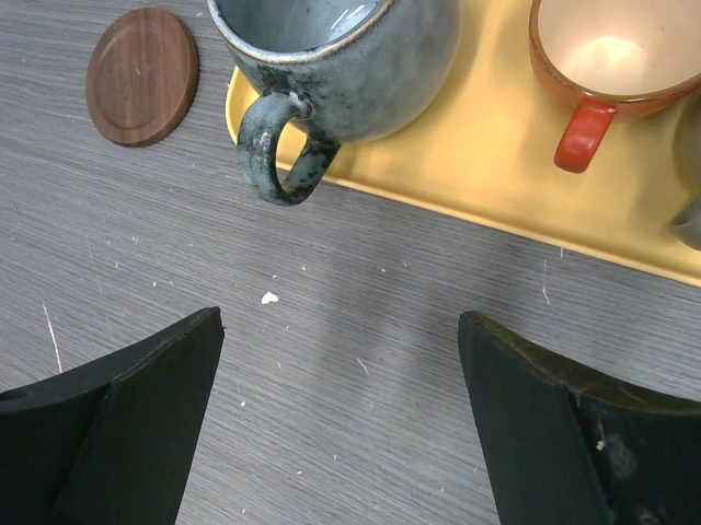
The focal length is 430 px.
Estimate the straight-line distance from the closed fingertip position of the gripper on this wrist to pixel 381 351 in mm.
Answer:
79

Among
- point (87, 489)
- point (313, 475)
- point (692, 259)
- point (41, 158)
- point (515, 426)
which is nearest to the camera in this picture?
point (87, 489)

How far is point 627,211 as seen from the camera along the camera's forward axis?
18.4 cm

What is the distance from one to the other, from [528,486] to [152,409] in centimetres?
8.5

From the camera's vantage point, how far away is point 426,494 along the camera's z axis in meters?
0.211

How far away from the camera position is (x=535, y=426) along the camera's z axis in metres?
0.089

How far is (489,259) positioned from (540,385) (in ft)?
0.411

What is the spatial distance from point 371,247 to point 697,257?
0.459 feet

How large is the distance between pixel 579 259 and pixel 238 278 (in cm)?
17.8

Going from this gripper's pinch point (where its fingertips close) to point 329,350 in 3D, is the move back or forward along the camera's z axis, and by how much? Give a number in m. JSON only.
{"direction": "forward", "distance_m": 0.081}

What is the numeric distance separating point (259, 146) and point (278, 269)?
97 mm

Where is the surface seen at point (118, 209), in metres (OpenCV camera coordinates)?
(-0.150, -0.039, 0.284)

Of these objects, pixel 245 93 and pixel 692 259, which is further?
pixel 245 93

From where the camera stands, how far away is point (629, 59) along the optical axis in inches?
7.05

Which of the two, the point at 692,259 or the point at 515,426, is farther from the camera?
the point at 692,259

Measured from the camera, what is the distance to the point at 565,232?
191 mm

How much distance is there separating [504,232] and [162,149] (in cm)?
21.3

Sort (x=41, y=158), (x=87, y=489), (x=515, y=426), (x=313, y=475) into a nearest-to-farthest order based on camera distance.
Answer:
(x=87, y=489) < (x=515, y=426) < (x=313, y=475) < (x=41, y=158)

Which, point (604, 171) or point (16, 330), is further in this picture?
point (16, 330)

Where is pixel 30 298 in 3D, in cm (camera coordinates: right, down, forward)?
(-22.9, 2.2, 31.0)

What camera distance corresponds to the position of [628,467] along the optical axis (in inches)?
2.36

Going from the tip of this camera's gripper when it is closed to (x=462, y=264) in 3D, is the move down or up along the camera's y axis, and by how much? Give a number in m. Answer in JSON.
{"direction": "up", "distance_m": 0.019}

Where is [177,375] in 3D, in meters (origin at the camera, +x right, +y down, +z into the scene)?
(-0.043, 0.028, 0.111)

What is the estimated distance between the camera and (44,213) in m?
0.308

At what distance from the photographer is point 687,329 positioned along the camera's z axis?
178 millimetres

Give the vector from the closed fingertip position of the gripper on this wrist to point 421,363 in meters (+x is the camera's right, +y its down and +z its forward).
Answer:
(0.040, 0.030, 0.065)

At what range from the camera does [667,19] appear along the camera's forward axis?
0.162 meters
